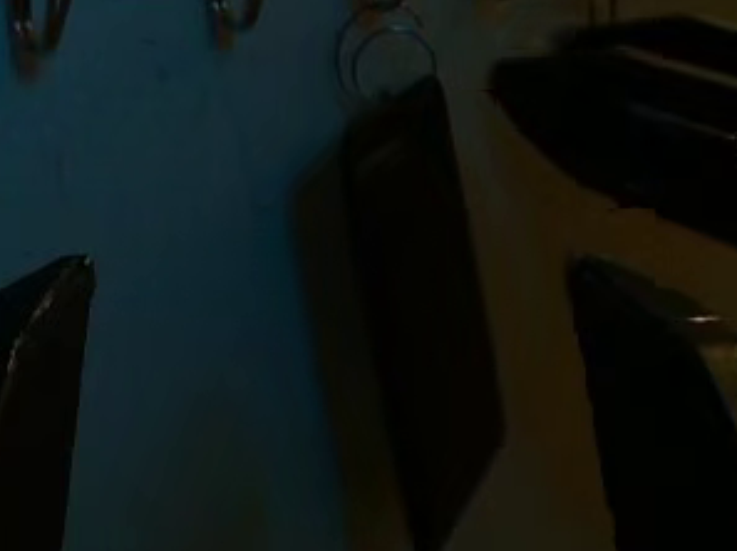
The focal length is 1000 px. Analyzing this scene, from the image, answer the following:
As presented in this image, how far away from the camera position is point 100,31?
0.203 m

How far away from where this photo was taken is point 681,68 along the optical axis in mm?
202

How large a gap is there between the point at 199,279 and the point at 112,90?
0.050 meters

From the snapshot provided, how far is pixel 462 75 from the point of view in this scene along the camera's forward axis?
10.78 inches

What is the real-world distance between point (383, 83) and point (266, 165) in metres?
0.041

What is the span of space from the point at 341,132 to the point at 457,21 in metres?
0.049

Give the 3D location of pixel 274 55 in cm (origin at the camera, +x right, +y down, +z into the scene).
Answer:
(-2.3, -5.3, 23.4)

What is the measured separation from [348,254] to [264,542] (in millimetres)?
76

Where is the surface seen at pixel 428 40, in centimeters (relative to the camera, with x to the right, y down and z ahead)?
(1.6, -6.3, 26.4)

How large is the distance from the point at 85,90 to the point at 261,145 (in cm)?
4.9

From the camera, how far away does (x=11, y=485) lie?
3.17 inches

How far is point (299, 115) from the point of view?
24.2 cm

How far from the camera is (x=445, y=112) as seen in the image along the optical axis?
0.860ft

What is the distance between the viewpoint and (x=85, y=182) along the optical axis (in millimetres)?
208

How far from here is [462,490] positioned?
27.9cm

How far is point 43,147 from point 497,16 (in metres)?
0.139

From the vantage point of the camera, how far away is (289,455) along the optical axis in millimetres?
259

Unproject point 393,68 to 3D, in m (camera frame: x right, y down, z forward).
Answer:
(0.006, -0.055, 0.259)
